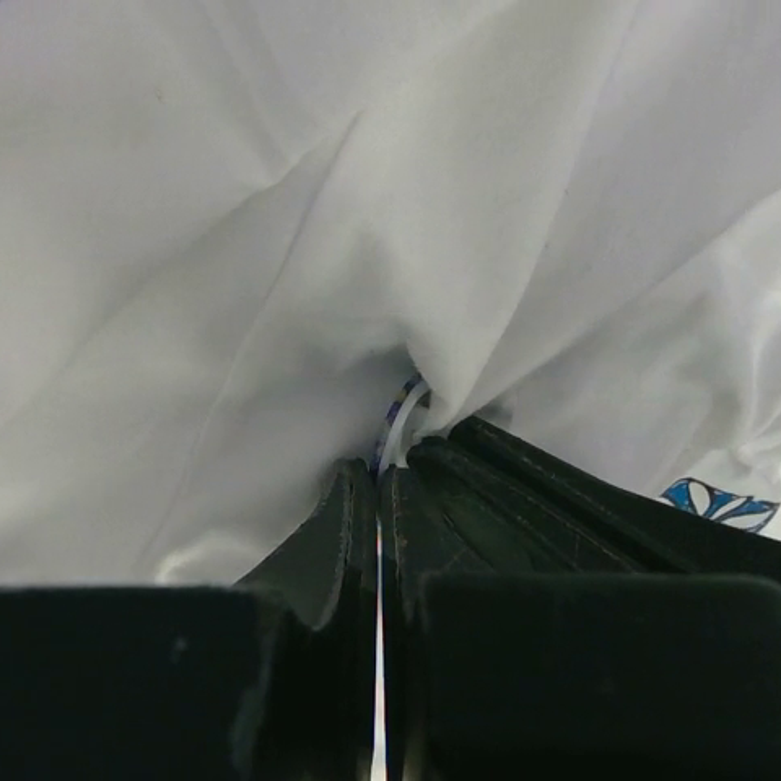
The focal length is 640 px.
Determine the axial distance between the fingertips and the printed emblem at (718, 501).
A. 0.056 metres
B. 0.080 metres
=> A. 0.056 metres
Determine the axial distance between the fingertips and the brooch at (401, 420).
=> 0.012 metres.
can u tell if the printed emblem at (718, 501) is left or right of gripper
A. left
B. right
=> B. right
